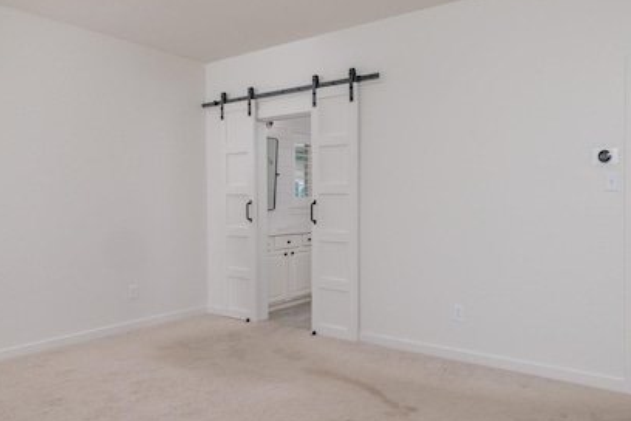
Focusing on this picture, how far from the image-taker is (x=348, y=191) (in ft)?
13.4

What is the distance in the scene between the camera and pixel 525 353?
10.3 feet

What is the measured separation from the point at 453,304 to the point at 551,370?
0.82m

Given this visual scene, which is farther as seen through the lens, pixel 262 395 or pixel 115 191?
pixel 115 191

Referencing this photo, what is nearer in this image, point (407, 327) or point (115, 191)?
point (407, 327)

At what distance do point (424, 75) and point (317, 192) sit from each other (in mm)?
1412

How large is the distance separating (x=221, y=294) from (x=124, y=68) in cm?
242

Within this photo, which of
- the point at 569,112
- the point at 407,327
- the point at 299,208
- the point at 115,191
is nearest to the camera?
the point at 569,112

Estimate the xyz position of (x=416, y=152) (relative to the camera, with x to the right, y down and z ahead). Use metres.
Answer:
(0.82, -0.46, 3.70)

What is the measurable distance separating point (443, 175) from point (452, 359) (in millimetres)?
1415

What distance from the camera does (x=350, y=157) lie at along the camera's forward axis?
4.08 metres

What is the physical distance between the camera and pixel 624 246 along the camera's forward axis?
271cm

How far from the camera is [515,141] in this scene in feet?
10.4

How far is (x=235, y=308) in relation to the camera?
202 inches

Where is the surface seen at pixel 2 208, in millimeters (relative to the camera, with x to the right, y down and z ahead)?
(-2365, -15, 4041)

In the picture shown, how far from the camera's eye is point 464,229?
342 cm

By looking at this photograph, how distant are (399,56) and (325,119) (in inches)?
34.9

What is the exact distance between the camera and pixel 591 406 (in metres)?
2.56

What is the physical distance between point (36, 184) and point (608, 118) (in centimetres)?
436

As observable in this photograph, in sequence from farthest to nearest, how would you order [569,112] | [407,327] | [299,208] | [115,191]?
[299,208]
[115,191]
[407,327]
[569,112]

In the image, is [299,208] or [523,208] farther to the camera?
[299,208]

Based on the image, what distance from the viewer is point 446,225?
3.53 metres

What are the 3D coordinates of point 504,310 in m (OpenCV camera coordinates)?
(1.37, 0.72, 3.23)
